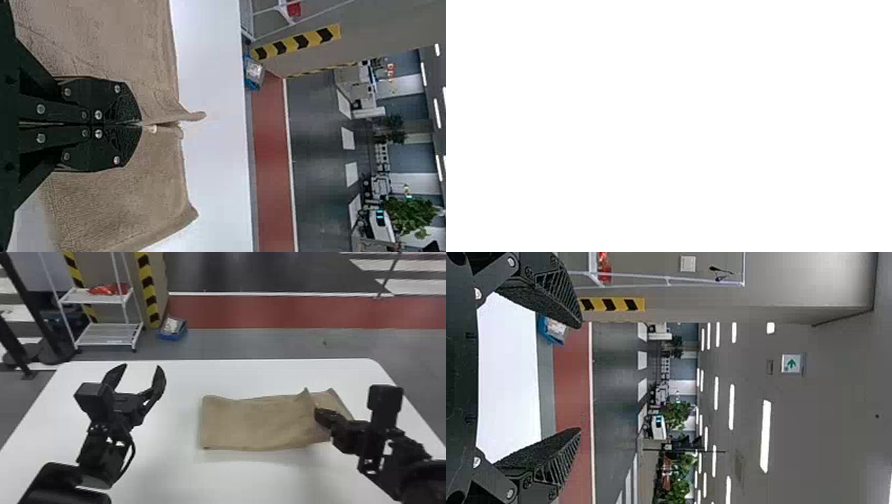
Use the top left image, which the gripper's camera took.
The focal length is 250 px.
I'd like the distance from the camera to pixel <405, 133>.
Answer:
1141.9 centimeters
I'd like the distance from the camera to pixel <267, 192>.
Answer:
243.9 centimeters
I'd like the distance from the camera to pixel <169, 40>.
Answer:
32.4 centimeters
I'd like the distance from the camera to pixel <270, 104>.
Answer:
270.3 centimeters
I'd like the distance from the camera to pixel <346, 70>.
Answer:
638.2 centimeters
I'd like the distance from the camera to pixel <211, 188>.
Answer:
38.4 centimeters
